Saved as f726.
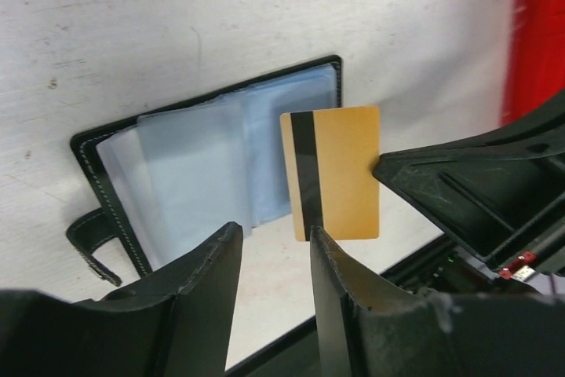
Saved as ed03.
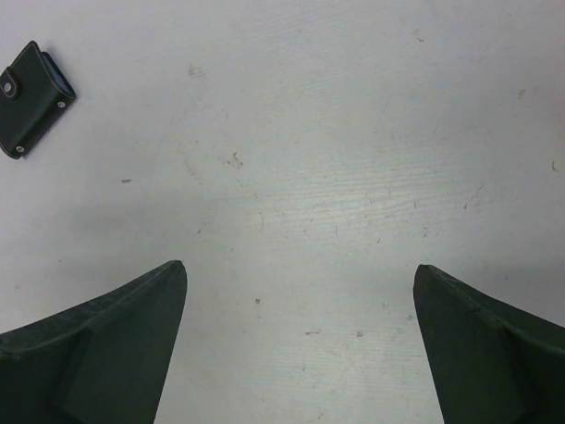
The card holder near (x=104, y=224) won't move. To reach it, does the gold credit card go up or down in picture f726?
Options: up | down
down
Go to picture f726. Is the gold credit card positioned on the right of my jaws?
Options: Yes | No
Yes
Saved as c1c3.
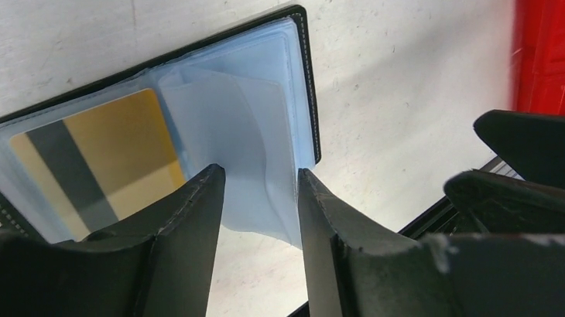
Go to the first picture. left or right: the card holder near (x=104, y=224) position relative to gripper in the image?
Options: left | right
left
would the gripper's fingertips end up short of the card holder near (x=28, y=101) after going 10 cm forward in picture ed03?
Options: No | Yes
Yes
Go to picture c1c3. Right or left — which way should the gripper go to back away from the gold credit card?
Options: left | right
right
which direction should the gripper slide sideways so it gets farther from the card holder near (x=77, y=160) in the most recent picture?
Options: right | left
right
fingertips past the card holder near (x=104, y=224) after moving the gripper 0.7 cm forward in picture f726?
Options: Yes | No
No
